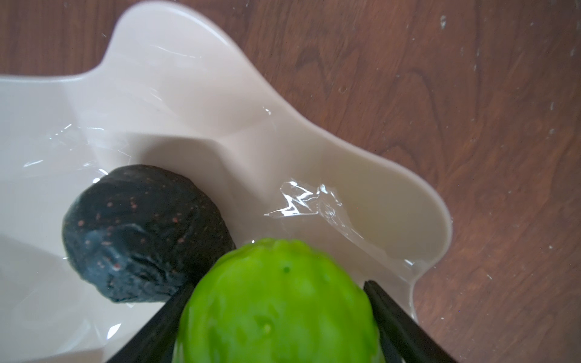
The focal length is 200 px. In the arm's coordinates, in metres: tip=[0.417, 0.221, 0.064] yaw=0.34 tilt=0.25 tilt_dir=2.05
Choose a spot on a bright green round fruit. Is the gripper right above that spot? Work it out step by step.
Bright green round fruit: at (276, 314)
Where the gripper would land: (286, 238)
Offset right in the image ~ -0.001 m
Offset up in the image ~ 0.018 m, after correcting for the viewing angle (in raw pixels, the point is below the landing spot)
Image right, in the arm's axes = (cos(yaw), sin(yaw)) = (cos(0.34), sin(0.34)) = (0.943, 0.333)
Image up, in the arm's axes = (-sin(yaw), cos(yaw)) = (-0.333, 0.943)
Move = offset right * image right + offset up * image up = -0.001 * (0.943, 0.333) + 0.018 * (-0.333, 0.943) = (-0.007, 0.017) m
Target = tip + move = (0.417, 0.221) + (-0.007, 0.017) = (0.410, 0.238) m
Length of the move = sqrt((-0.007)**2 + 0.017**2) = 0.018 m
Lined up (within 0.02 m)? 0.018 < 0.02, so yes
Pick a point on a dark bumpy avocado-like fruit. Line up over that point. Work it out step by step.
Dark bumpy avocado-like fruit: at (141, 232)
Where the gripper would land: (286, 238)
Offset right in the image ~ -0.056 m
Offset up in the image ~ 0.033 m
Image right, in the arm's axes = (cos(yaw), sin(yaw)) = (cos(0.34), sin(0.34)) = (0.943, 0.333)
Image up, in the arm's axes = (-sin(yaw), cos(yaw)) = (-0.333, 0.943)
Move = offset right * image right + offset up * image up = -0.056 * (0.943, 0.333) + 0.033 * (-0.333, 0.943) = (-0.064, 0.012) m
Target = tip + move = (0.417, 0.221) + (-0.064, 0.012) = (0.353, 0.233) m
Length of the move = sqrt((-0.064)**2 + 0.012**2) = 0.065 m
Lined up before the move (within 0.02 m)? 0.065 >= 0.02, so no
